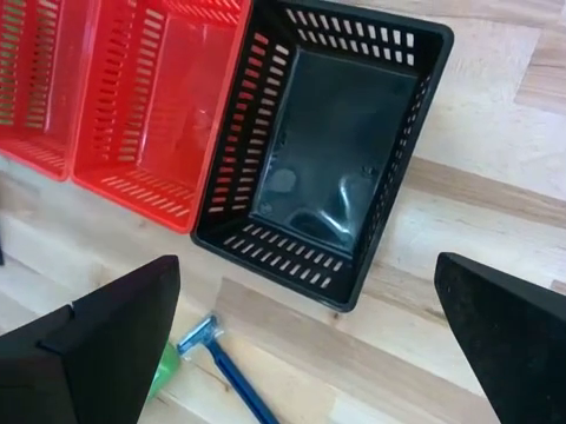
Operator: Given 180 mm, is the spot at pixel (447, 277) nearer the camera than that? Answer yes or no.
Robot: yes
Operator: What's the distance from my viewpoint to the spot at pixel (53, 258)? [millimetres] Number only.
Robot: 380
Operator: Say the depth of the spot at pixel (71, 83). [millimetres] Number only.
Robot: 339
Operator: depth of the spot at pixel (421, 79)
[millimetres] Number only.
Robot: 226
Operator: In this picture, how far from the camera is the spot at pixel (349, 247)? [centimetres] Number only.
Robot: 26.2
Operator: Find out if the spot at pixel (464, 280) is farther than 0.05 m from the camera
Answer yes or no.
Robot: yes
